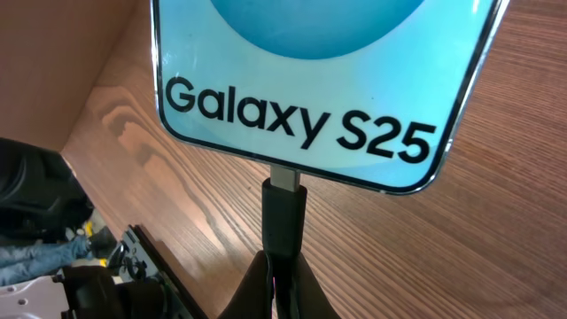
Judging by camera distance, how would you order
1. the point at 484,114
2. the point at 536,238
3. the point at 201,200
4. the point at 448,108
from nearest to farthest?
the point at 448,108
the point at 536,238
the point at 484,114
the point at 201,200

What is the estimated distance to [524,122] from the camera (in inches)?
10.68

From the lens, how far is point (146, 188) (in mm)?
522

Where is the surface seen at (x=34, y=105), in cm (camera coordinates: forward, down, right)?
(67.6, -12.5, -58.6)

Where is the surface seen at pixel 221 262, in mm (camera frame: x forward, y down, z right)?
(406, 147, -83)

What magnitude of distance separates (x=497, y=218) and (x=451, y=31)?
0.944ft

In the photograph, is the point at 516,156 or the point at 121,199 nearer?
the point at 516,156

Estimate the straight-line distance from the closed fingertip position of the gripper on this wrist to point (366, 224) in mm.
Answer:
249

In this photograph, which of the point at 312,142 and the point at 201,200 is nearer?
the point at 312,142

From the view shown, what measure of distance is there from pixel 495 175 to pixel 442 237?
0.078m

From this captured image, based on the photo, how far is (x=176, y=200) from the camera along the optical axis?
47.7 cm

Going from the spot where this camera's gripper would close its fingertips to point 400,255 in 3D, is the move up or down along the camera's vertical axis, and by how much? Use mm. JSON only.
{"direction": "down", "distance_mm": 66}

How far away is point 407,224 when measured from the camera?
0.987 ft

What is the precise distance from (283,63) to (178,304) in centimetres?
43.2

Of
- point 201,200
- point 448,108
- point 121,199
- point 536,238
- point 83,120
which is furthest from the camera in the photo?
point 83,120

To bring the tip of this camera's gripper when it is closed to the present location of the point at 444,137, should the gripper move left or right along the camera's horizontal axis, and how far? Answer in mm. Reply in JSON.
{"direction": "right", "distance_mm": 32}

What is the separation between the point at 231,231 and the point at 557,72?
40.3 cm

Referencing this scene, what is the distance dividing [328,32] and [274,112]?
2.0 cm

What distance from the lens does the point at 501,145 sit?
276 millimetres

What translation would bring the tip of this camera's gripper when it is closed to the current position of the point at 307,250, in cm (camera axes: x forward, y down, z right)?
(25.3, 7.6, 3.3)

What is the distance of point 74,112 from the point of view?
73.9 centimetres

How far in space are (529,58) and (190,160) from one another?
1.502 feet

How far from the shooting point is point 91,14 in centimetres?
65.2

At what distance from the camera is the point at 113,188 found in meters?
0.574

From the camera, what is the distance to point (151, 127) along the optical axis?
55.9 cm

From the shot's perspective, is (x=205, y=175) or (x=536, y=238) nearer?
(x=536, y=238)

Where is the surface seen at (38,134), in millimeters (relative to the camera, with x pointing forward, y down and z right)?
(715, -61, -608)
